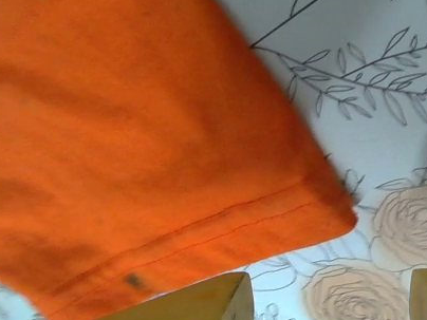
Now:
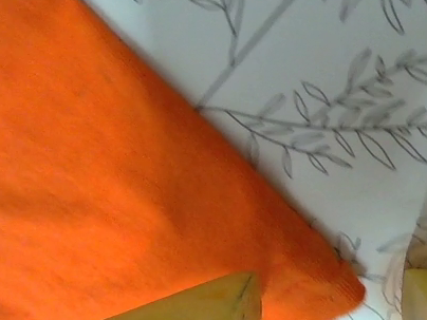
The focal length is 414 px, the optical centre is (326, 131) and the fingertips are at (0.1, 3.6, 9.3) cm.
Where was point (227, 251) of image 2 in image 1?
[250, 169]
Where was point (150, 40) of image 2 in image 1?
out of view
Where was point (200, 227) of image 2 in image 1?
[231, 145]
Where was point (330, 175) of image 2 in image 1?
[351, 121]
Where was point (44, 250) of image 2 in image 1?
[81, 144]
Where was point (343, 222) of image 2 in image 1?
[353, 160]
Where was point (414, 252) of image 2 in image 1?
[405, 193]
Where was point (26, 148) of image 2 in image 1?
[86, 52]
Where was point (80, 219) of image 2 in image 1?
[122, 122]
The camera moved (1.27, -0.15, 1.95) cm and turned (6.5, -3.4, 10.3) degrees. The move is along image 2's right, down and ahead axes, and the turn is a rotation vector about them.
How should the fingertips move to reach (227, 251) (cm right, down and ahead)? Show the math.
Same point in image 1: (250, 169)
Lens distortion: small
With the camera's turn undone = (250, 169) rotated by (-6.5, 3.4, -10.3) degrees = (286, 227)
Parallax in x = 286 - 227 = 59 px
Pixels from centre = 286 - 326 = -40 px
Depth = (focal length * move right - pixels from centre * move ahead) / parallax = (414 * 1.27 - (-40) * 1.95) / 59 = (525.78 - (-78)) / 59 = 603.78 / 59 = 10.2 cm
Right of the camera = (x - centre x) * depth / focal length = (227 - 326) * 10.2 / 414 = -2.4 cm
Down from the camera = (y - centre y) * depth / focal length = (251 - 131) * 10.2 / 414 = 3.0 cm
From the fingertips = (right, down, depth) - fingertips = (-2.4, 3.0, 10.2) - (0.1, 3.6, 9.3) = (-2.5, -0.6, 0.9) cm
Is that point where the fingertips would close? maybe
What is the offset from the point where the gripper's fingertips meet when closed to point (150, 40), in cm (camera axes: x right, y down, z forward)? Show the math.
Same point in image 1: out of view, so can't triangulate
Depth ≈ 8.7 cm
Right of the camera = (x - centre x) * depth / focal length = (150 - 326) * 8.7 / 414 = -3.7 cm
Down from the camera = (y - centre y) * depth / focal length = (40 - 131) * 8.7 / 414 = -1.9 cm
From the fingertips = (right, down, depth) - fingertips = (-3.7, -1.9, 8.7) - (0.1, 3.6, 9.3) = (-3.8, -5.5, -0.6) cm
Is that point where the fingertips would close? no
